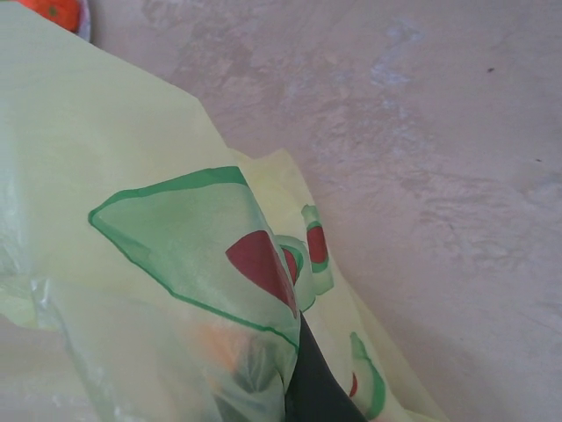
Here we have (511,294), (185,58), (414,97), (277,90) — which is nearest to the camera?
(511,294)

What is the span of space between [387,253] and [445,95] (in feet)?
0.414

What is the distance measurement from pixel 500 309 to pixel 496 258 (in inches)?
1.29

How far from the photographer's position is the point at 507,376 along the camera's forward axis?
0.722 feet

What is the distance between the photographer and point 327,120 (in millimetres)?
284

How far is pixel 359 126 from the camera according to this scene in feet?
0.901

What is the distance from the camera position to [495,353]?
0.224 meters

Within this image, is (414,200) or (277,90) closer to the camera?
(414,200)

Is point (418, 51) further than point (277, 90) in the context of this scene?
No

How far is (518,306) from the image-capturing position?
22.4 cm

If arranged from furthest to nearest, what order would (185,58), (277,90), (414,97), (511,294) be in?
1. (185,58)
2. (277,90)
3. (414,97)
4. (511,294)

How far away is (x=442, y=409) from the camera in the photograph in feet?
0.750

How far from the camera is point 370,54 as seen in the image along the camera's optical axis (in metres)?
0.280

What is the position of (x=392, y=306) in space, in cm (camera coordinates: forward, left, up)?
(24.8, -8.2, -7.0)

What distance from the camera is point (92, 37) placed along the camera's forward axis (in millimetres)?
382

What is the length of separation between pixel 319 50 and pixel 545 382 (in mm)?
289

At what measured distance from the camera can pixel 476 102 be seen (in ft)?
0.821

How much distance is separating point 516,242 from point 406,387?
12.3 centimetres

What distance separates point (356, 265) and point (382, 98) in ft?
0.437

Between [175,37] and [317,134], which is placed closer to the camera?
[317,134]

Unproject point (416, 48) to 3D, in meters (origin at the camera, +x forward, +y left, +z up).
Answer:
(0.269, -0.108, 0.125)

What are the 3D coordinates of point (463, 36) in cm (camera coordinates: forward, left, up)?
(26.0, -14.0, 13.1)

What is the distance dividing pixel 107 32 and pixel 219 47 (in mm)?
146
